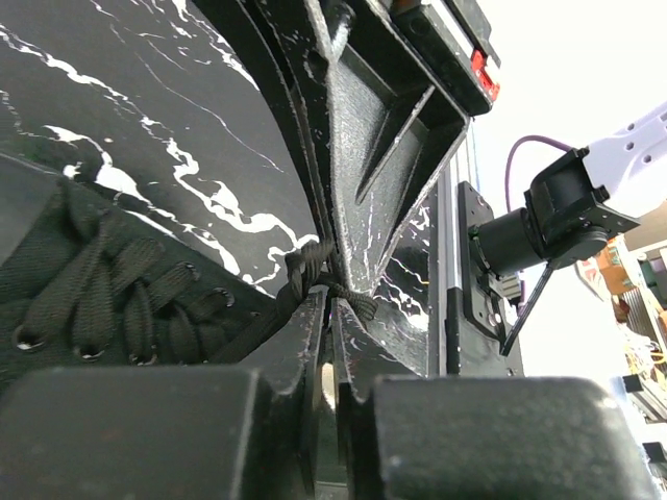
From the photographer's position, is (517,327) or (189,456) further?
(517,327)

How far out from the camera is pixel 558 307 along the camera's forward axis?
0.609m

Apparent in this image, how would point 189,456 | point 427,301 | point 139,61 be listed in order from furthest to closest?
point 427,301 > point 139,61 > point 189,456

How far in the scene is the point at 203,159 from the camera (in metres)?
0.244

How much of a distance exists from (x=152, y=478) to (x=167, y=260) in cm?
13.0

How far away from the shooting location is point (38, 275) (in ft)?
0.409

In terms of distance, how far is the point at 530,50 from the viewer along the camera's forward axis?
1.985 ft

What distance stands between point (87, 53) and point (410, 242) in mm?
277

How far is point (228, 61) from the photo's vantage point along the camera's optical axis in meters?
0.294

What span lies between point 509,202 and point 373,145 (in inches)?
20.89

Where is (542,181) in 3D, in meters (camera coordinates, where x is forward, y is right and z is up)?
(0.388, 0.199, 0.069)

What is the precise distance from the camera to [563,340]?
1.882ft

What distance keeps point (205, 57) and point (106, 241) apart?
0.197 metres

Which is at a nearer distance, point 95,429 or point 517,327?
point 95,429

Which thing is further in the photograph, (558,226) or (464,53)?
(558,226)

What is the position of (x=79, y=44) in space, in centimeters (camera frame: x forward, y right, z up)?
(21.5, -13.7, 11.2)

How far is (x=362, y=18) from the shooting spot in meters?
0.124

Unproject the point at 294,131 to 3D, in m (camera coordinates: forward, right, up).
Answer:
(0.140, -0.014, 0.042)

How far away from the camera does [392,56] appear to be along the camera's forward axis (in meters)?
0.134

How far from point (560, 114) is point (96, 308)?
769 mm

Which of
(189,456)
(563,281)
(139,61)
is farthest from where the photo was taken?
(563,281)

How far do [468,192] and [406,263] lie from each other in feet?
0.622

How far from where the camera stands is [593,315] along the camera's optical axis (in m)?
0.735
